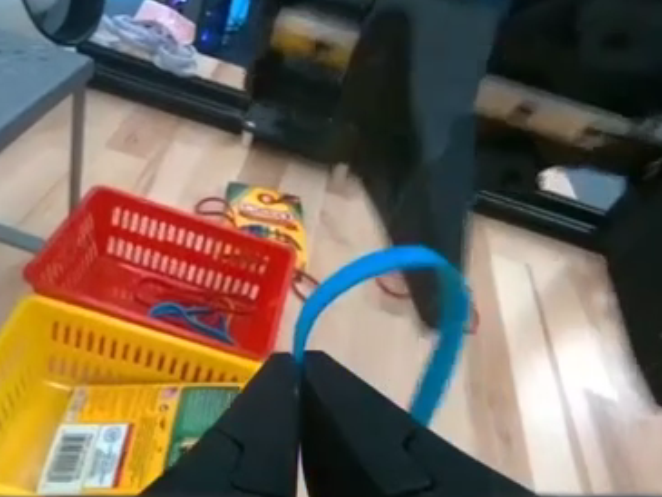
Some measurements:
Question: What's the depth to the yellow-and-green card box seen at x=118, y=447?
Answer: 28.6 cm

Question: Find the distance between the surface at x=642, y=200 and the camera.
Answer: 18.1 cm

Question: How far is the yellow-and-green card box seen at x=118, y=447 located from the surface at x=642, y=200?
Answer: 25.1 cm

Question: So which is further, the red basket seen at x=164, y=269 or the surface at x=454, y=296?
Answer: the red basket seen at x=164, y=269

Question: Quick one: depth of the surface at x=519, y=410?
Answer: 45.1 cm

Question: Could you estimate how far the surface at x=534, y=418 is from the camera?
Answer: 45.1 cm

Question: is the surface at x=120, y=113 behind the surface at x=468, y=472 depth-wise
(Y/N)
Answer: Y

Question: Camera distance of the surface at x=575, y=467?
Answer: 42.5 cm

